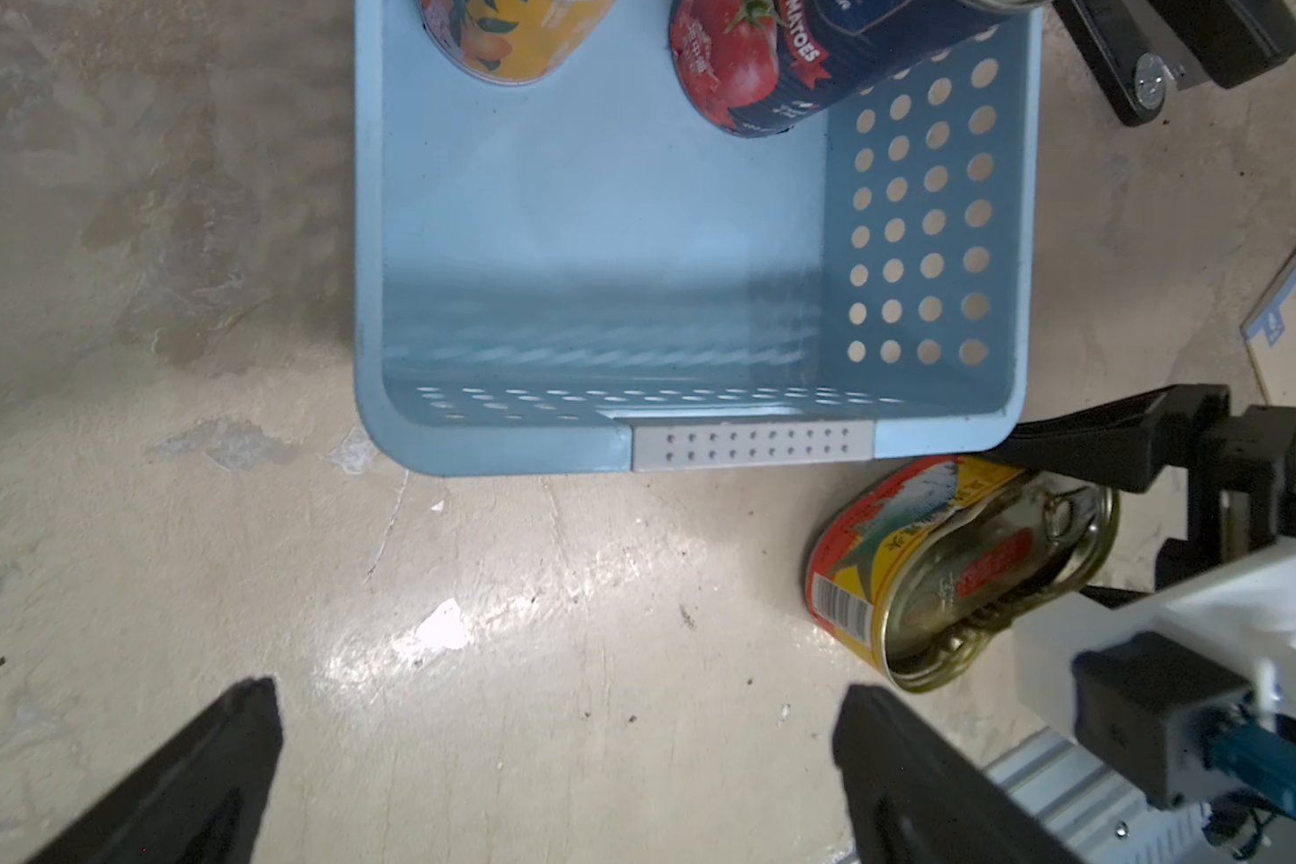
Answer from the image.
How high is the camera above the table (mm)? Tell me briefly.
The camera is 215 mm above the table.
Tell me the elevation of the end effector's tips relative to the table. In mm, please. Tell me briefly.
The tool tip's height over the table is 128 mm.
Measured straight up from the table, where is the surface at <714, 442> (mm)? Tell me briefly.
The surface at <714, 442> is 84 mm above the table.
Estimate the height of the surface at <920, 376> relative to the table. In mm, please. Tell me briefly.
Relative to the table, the height of the surface at <920, 376> is 51 mm.
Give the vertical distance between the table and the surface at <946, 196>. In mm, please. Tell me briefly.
The surface at <946, 196> is 52 mm above the table.
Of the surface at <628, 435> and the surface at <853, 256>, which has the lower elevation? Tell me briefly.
Of the surface at <628, 435> and the surface at <853, 256>, the surface at <853, 256> is lower.
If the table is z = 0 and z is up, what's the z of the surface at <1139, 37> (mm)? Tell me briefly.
Measured up from the table, the surface at <1139, 37> is at 19 mm.
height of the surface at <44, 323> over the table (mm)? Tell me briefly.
Relative to the table, the height of the surface at <44, 323> is 0 mm.
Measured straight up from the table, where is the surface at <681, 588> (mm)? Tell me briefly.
Relative to the table, the height of the surface at <681, 588> is 0 mm.
